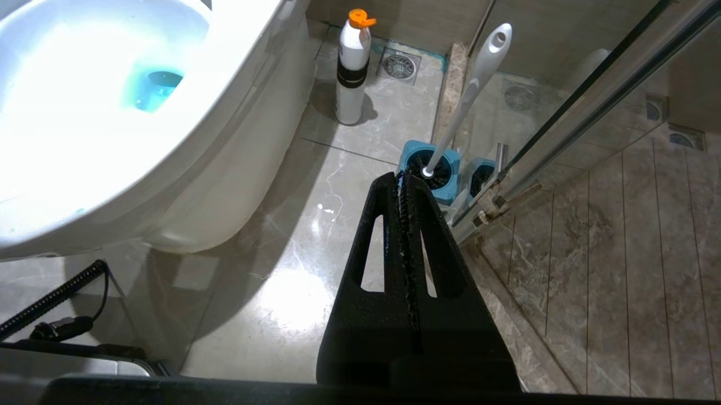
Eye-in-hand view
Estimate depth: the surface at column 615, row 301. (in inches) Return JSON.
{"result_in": 28.7}
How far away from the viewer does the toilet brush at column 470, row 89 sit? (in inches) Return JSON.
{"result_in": 17.1}
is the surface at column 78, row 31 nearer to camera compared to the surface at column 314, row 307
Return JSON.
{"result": true}
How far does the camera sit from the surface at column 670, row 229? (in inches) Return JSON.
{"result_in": 31.8}
